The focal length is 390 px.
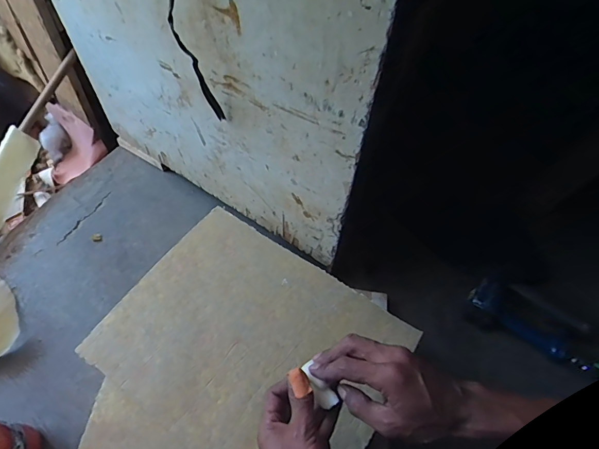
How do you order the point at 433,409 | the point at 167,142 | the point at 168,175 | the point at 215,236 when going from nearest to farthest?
the point at 433,409 → the point at 215,236 → the point at 167,142 → the point at 168,175

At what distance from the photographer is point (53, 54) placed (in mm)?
764

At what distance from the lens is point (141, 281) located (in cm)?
59.0

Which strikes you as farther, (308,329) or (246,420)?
(308,329)

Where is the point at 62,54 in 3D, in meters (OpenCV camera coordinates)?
(-0.486, -0.350, 0.760)

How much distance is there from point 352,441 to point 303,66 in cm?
45.7

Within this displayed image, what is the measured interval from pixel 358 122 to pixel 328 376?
0.272 m

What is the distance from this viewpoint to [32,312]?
0.660 m

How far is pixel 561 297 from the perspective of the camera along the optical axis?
74.8 centimetres

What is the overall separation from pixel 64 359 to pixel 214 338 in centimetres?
29.4

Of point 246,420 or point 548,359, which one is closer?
point 246,420

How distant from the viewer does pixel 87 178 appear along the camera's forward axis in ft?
2.734

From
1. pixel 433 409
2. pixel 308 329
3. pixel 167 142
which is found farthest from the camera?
pixel 167 142

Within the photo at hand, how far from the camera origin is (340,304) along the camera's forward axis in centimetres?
60.0

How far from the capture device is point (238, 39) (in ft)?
1.485

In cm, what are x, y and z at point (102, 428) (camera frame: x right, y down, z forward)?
(-27.5, 28.5, 52.1)

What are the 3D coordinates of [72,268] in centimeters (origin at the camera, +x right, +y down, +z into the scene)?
(-43.5, 8.4, 71.2)

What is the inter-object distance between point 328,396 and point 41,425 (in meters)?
0.485

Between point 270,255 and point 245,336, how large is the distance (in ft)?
0.466

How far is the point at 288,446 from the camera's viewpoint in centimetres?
36.4

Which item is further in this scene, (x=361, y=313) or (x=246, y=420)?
(x=361, y=313)

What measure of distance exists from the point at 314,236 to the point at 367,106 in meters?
0.289

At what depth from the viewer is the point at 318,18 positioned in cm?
37.8
